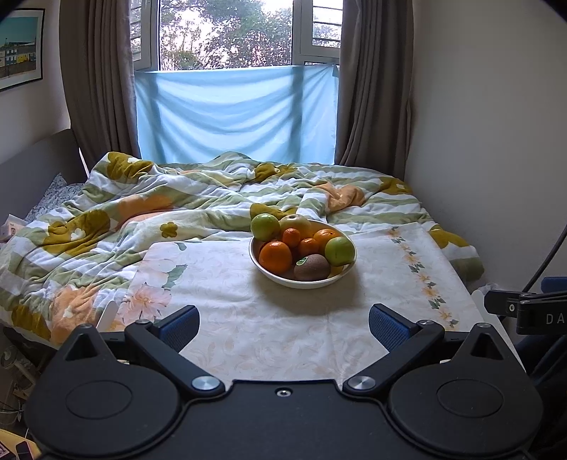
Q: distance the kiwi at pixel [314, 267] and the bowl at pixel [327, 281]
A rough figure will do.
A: approx 3 cm
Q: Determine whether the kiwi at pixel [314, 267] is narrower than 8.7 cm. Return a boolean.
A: True
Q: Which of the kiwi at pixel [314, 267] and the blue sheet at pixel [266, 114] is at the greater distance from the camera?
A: The blue sheet lies farther out.
